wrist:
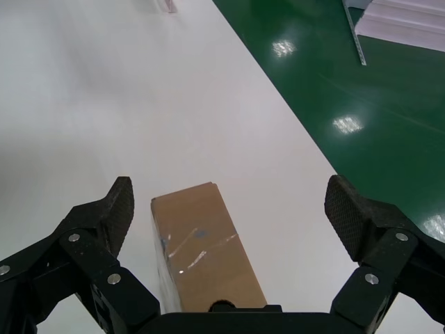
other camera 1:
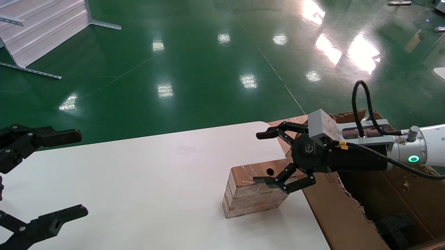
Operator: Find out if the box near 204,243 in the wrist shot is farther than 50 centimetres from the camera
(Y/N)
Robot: N
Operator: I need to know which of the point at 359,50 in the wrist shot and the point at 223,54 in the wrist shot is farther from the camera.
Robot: The point at 359,50 in the wrist shot
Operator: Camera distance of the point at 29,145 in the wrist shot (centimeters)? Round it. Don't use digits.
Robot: Fifty-one centimetres
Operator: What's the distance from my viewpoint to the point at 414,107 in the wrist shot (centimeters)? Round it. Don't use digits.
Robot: One hundred eighty-six centimetres
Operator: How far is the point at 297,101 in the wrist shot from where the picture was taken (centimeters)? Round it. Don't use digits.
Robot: One hundred seventy-six centimetres
